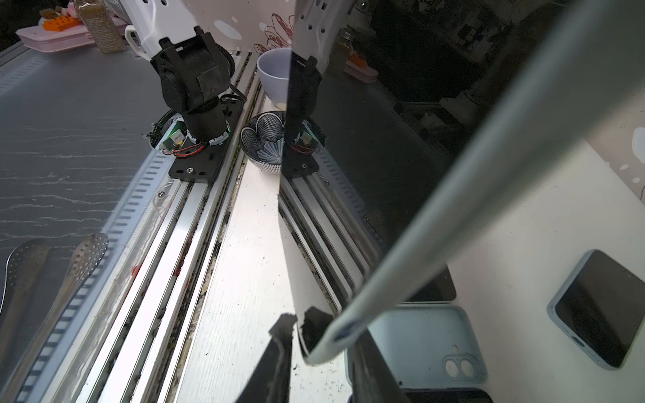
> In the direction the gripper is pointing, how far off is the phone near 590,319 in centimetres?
11.9 cm
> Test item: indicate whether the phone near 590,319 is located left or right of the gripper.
Right
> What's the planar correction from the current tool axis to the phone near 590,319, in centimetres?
Right: 32.9 cm, down: 16.1 cm
